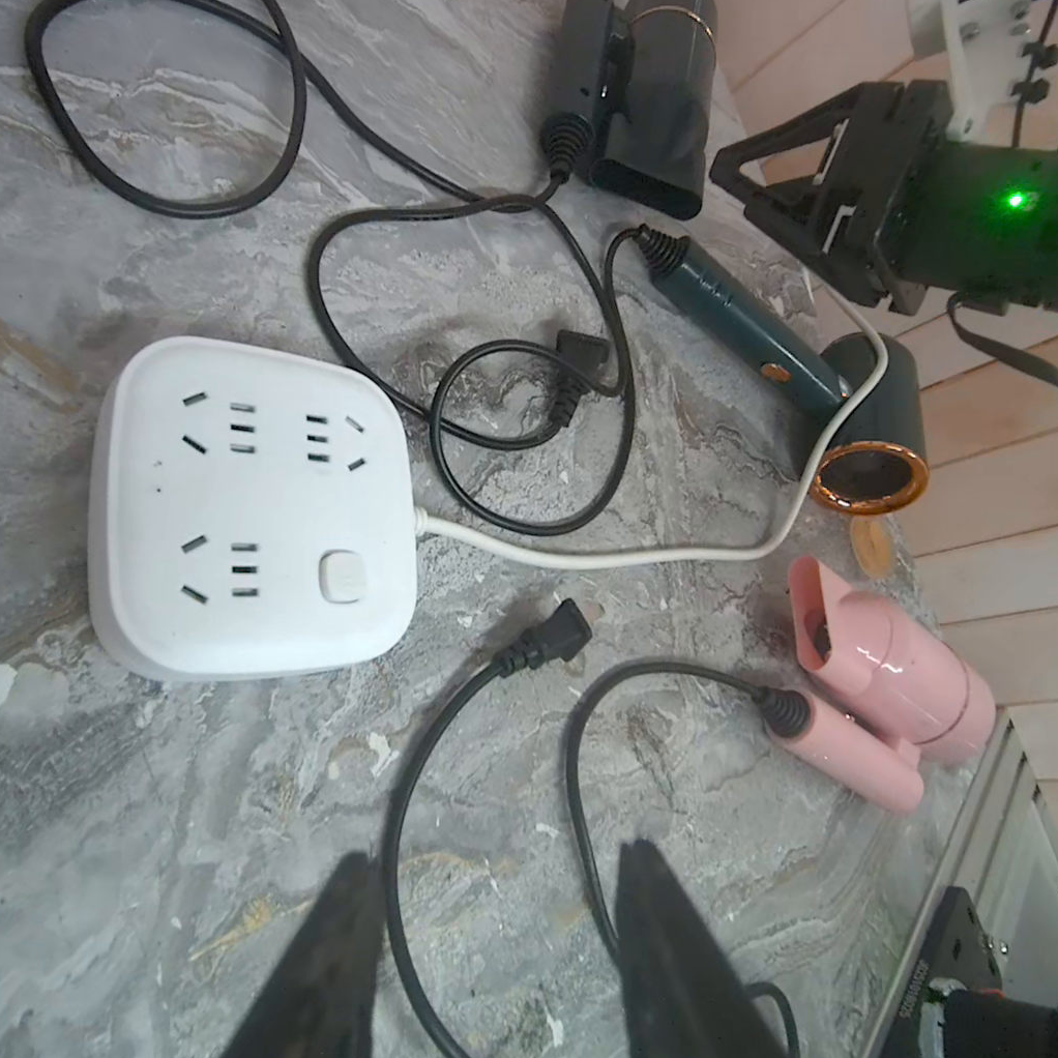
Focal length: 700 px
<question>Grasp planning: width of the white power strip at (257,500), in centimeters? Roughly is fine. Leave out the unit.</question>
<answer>10</answer>
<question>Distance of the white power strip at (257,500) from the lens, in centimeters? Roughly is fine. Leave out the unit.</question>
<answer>21</answer>
